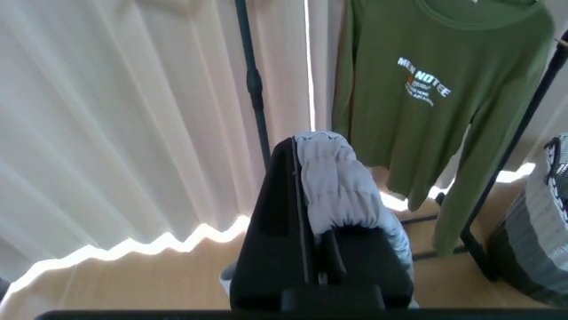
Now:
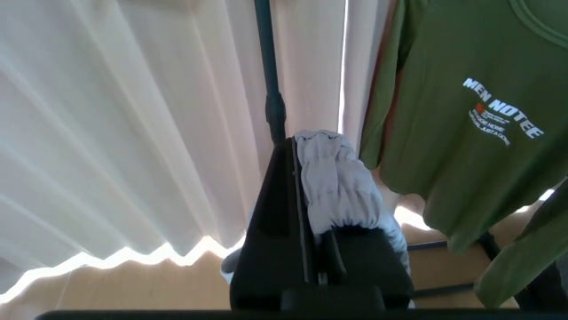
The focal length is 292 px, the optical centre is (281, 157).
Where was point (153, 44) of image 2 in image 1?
[160, 41]
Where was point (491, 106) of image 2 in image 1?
[416, 76]
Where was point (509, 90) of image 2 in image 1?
[427, 62]
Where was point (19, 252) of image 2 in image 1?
[31, 243]
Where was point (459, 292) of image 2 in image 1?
[430, 260]
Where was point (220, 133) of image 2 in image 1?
[213, 119]
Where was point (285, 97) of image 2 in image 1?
[266, 86]
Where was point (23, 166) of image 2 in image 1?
[47, 152]
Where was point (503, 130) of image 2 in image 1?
[428, 94]
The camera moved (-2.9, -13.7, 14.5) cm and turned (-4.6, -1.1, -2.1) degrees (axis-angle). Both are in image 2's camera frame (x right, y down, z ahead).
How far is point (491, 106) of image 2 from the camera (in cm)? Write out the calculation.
Same point in image 1: (416, 76)
Lens distortion: small
With the camera's turn undone = (416, 76) rotated by (4.6, 1.1, 2.1) degrees = (430, 55)
Parallax in x = 430 - 491 = -61 px
Pixels from centre = 430 - 281 = 149 px
Depth = (focal length * move right - pixels from centre * move ahead) / parallax = (292 * (-2.9) - 149 * 14.5) / (-61) = (-846.8 - 2160.5) / (-61) = -3007.3 / (-61) = 49.3 cm
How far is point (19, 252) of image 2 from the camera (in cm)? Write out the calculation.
Same point in image 1: (31, 243)
Lens distortion: small
With the camera's turn undone = (31, 243) rotated by (4.6, 1.1, 2.1) degrees = (43, 208)
Parallax in y = 208 - 252 = -44 px
Pixels from centre = 208 - 157 = 51 px
Depth = (focal length * move down - pixels from centre * move ahead) / parallax = (292 * (-13.7) - 51 * 14.5) / (-44) = (-4000.4 - 739.5) / (-44) = -4739.9 / (-44) = 107.7 cm
